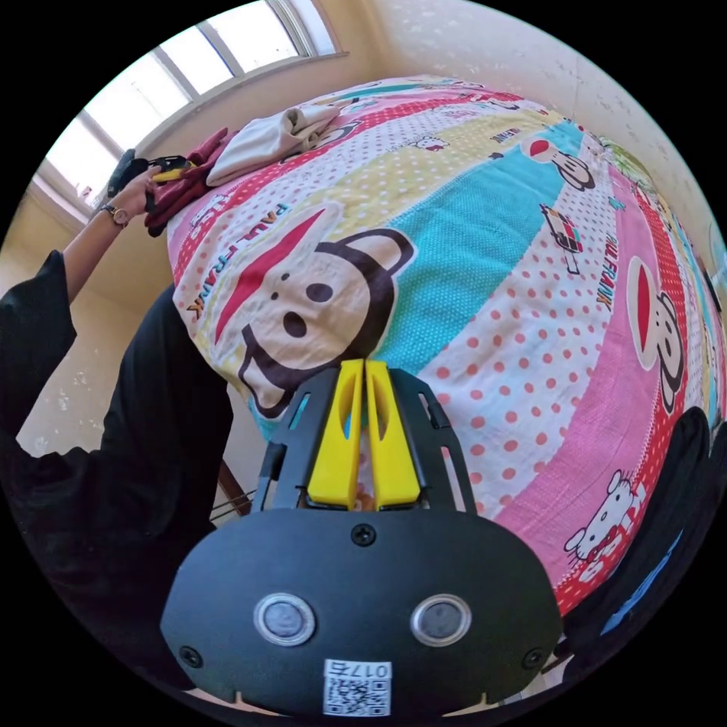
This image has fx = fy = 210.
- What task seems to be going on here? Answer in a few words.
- Handling clothes on a bed
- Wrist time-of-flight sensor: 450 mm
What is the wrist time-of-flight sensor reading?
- The wrist time-of-flight sensor reads 450 mm.
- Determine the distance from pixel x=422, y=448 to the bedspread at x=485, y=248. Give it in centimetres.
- The vector from pixel x=422, y=448 to the bedspread at x=485, y=248 has a length of 15.4 cm.
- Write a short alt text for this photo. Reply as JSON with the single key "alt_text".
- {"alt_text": "Fisheye view past a black and yellow gripper towards a bed with a colourful cartoon-print cover, with a person in dark clothes at the left."}
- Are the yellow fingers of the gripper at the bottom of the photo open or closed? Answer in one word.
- Closed
